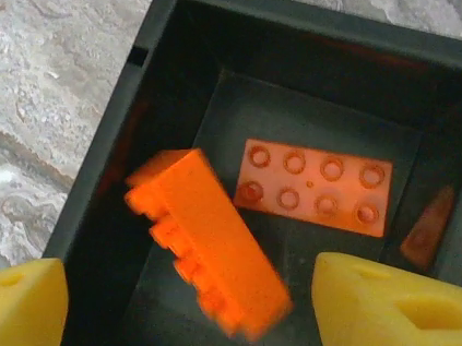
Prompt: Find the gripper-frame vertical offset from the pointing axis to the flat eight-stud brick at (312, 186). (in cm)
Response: down: 3.7

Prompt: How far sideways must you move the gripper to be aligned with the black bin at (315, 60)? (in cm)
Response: right: 4.8

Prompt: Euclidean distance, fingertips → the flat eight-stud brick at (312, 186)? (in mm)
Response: 111

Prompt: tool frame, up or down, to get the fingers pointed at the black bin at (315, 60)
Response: up

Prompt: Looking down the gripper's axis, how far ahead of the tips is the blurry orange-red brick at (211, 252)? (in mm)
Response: 44

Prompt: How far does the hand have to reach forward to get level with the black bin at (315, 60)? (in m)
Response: 0.082

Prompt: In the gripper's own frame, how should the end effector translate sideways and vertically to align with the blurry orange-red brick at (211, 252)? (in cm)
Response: right: 0.8; down: 3.5

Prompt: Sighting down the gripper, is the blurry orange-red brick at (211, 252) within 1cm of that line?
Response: no

